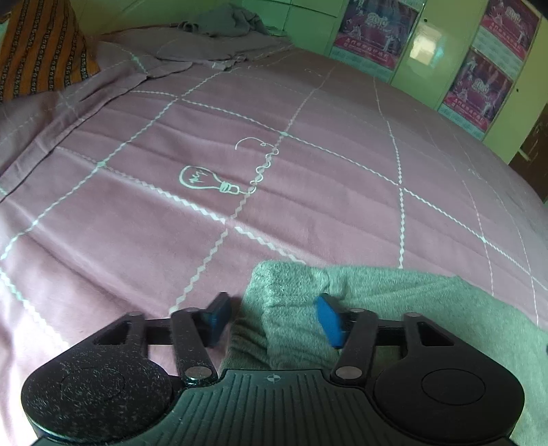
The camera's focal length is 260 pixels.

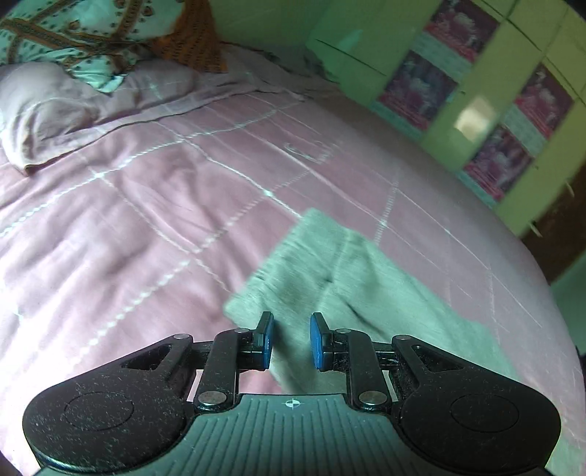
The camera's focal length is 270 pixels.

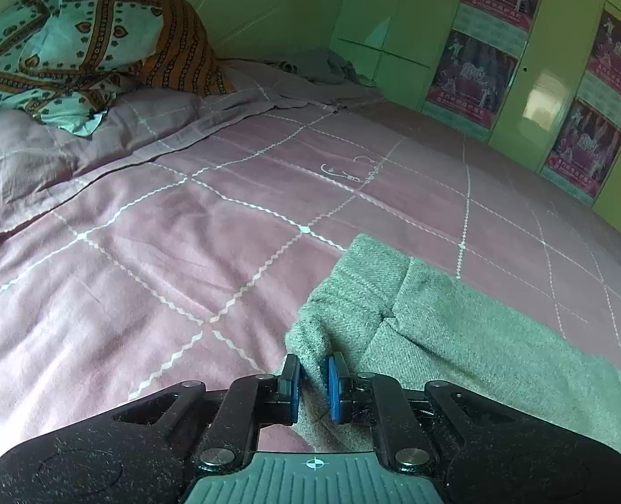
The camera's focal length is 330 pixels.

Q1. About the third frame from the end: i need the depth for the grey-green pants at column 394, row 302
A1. 163 mm

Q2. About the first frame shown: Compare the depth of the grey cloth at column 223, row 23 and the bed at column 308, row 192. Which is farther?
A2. the grey cloth

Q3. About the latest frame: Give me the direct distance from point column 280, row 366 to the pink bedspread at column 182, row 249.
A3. 128 mm

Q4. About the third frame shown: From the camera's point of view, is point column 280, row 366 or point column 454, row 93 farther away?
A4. point column 454, row 93

